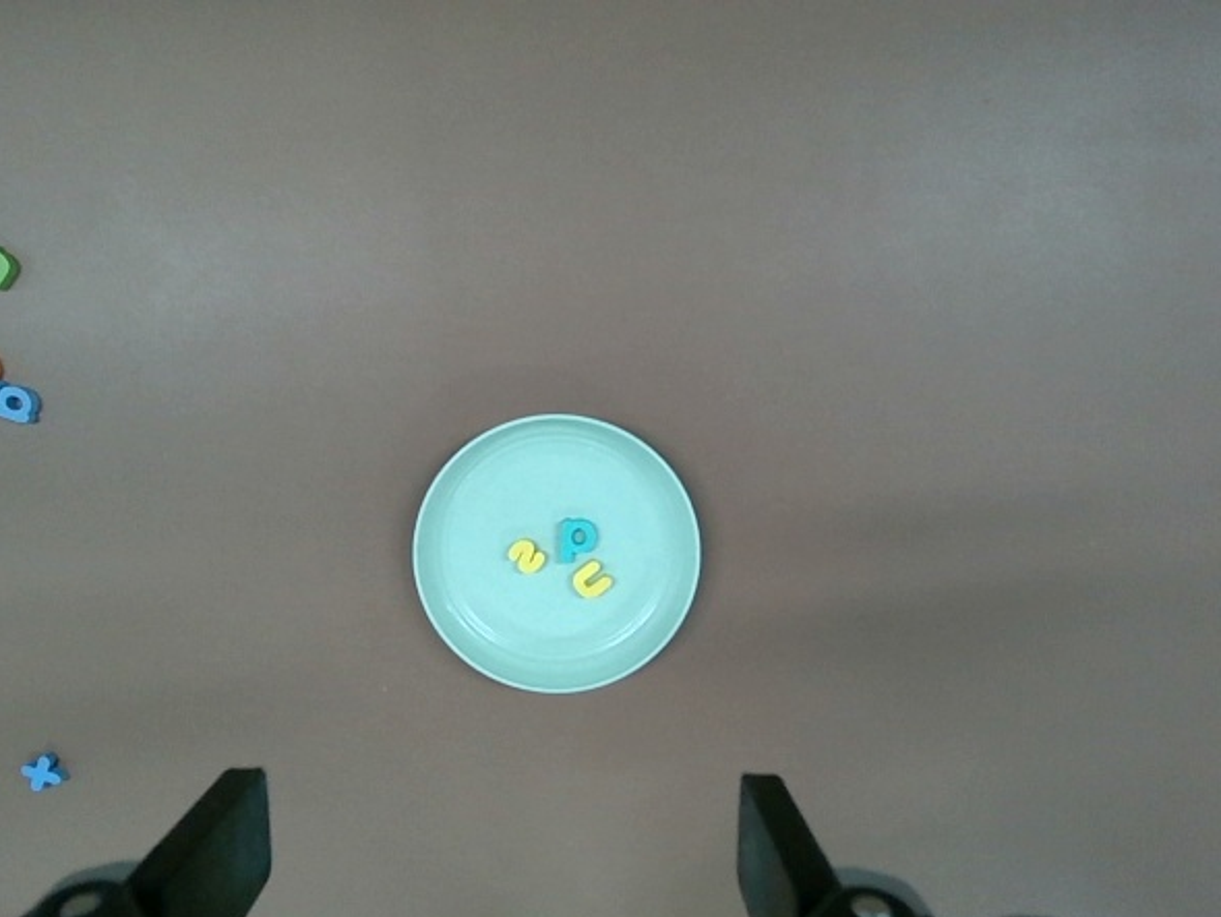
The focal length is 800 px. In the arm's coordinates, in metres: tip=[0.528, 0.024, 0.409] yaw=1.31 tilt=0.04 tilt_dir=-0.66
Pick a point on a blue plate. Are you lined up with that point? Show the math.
Blue plate: pixel (566, 485)
Spot straight below the gripper: (552, 497)
Offset right in the picture ≈ 0.010 m
Offset up in the picture ≈ 0.009 m
Picture right, in the arm's axes = (cos(yaw), sin(yaw)) = (cos(1.31), sin(1.31)) = (0.258, 0.966)
Picture up, in the arm's axes = (-sin(yaw), cos(yaw)) = (-0.966, 0.258)
Move = offset right · picture right + offset up · picture up = 0.010 · (0.258, 0.966) + 0.009 · (-0.966, 0.258) = (-0.006, 0.012) m
Target = tip + move = (0.528, 0.024) + (-0.006, 0.012) = (0.522, 0.036) m
Length of the move = √((-0.006)² + 0.012²) = 0.013 m
Lined up (within 0.02 m)? 0.013 < 0.02, so yes
